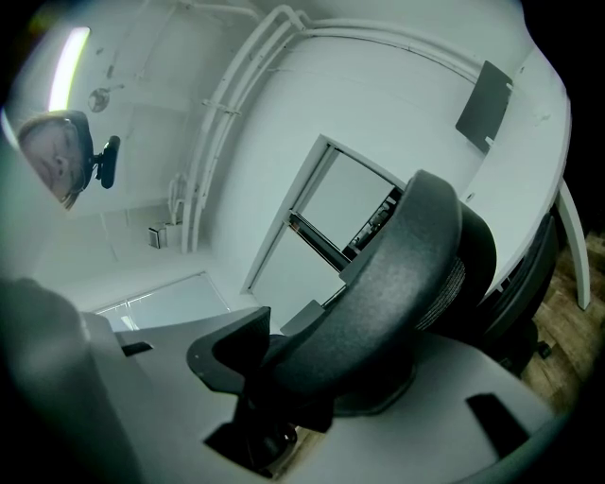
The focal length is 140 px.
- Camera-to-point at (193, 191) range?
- 140 centimeters
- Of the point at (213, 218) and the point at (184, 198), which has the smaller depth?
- the point at (184, 198)
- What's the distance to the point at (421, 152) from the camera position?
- 62 centimeters
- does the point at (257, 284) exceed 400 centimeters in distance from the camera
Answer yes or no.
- no
